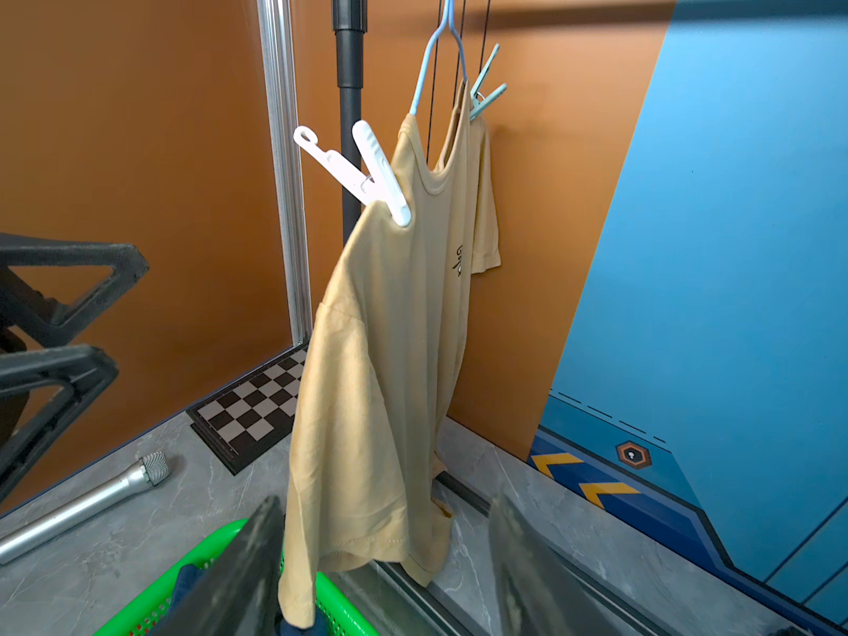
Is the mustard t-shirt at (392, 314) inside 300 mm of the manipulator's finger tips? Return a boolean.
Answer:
True
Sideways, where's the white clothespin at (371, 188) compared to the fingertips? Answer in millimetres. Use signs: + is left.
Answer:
+11
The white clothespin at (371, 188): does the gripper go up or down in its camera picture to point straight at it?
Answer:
up
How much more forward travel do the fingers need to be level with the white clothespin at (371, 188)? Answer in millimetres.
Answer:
153
